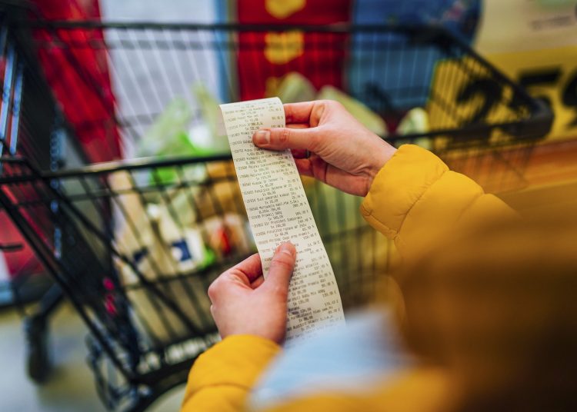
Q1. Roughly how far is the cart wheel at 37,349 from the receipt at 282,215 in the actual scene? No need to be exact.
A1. 794 mm or so.

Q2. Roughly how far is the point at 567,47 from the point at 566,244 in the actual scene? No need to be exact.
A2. 1335 mm or so.

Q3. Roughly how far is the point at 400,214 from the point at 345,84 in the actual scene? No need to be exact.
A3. 986 mm or so.

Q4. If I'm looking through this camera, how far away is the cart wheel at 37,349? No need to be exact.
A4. Estimated at 1110 mm.

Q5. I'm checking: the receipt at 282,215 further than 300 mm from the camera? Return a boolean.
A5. True

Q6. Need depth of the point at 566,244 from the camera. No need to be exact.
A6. Somewhere near 366 mm.

